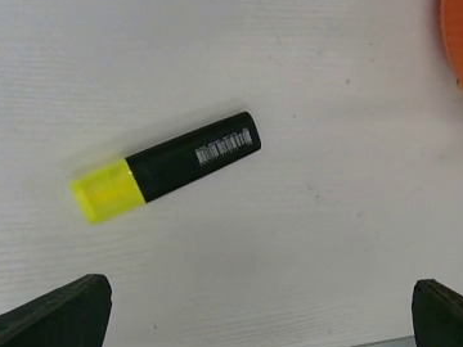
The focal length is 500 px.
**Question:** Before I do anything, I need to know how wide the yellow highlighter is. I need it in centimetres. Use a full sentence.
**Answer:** The yellow highlighter is roughly 2.5 cm across.

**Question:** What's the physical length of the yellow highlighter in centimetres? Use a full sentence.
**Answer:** The length of the yellow highlighter is about 10.3 cm.

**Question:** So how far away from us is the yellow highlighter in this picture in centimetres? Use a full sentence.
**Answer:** From the lens, the yellow highlighter is about 26.4 cm away.

